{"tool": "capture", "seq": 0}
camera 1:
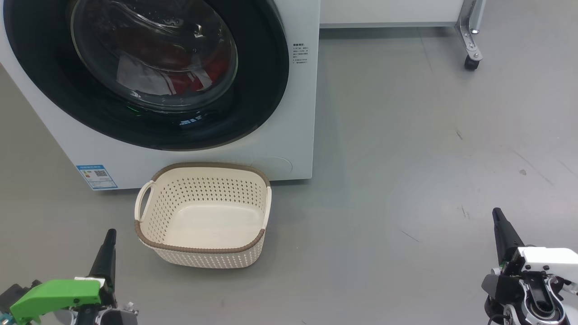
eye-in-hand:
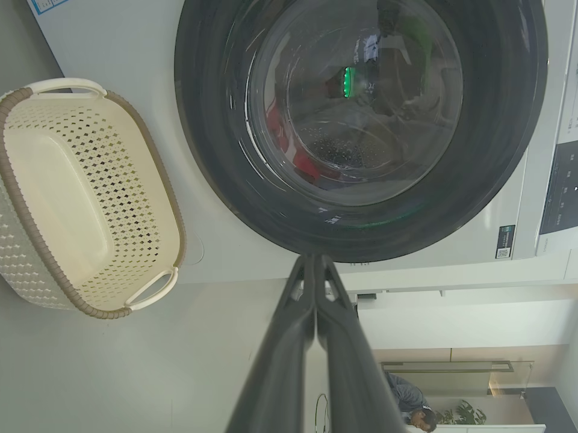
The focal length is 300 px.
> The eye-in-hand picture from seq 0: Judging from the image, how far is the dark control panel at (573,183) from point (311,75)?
It's about 16.1 inches.
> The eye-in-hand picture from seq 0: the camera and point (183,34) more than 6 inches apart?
Yep.
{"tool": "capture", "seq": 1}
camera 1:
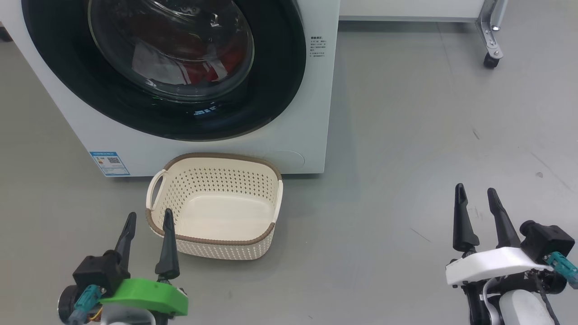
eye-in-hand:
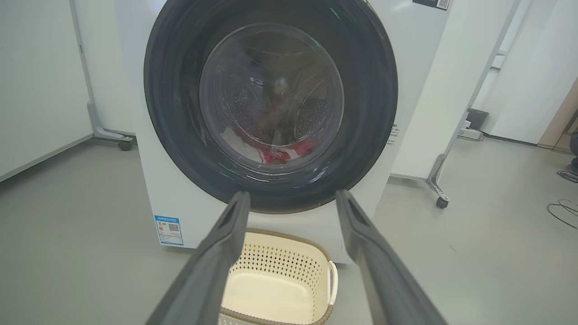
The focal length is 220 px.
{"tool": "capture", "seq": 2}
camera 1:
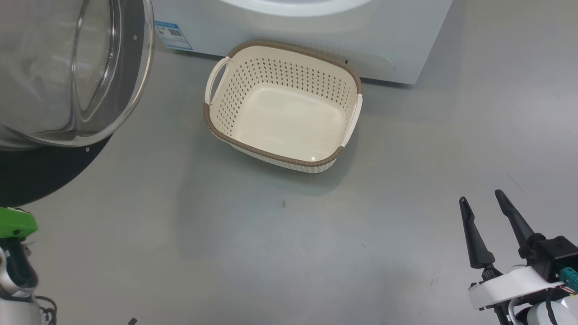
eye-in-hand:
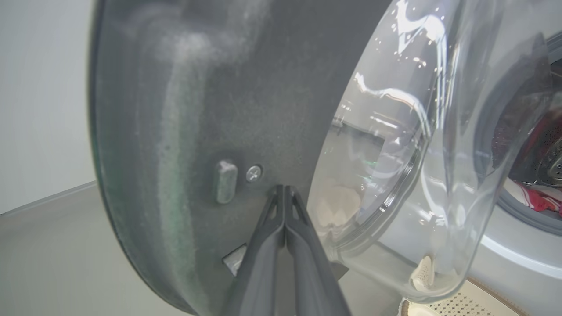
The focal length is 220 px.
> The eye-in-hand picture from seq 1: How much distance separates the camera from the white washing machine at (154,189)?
Estimated at 20.8 inches.
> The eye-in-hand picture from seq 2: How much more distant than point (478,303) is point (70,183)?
About 6.2 inches.
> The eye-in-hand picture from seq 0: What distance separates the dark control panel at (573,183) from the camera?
Roughly 15.2 inches from the viewpoint.
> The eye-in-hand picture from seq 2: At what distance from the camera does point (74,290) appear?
Estimated at 18.2 inches.
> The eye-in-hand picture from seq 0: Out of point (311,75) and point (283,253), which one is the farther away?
My answer is point (283,253).
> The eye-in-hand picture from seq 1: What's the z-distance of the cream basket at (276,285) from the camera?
The camera is 23.3 inches from the cream basket at (276,285).
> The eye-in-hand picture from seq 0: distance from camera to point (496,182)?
Close to 14.0 inches.
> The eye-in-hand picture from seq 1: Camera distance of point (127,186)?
It's 34.0 inches away.
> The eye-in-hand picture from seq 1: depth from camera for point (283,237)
The camera is 22.4 inches from point (283,237).
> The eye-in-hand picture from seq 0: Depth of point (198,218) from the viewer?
Looks like 19.9 inches.
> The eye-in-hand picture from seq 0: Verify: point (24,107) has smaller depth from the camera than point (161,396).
Yep.
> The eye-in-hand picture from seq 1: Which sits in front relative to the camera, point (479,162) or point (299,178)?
Should be point (299,178).
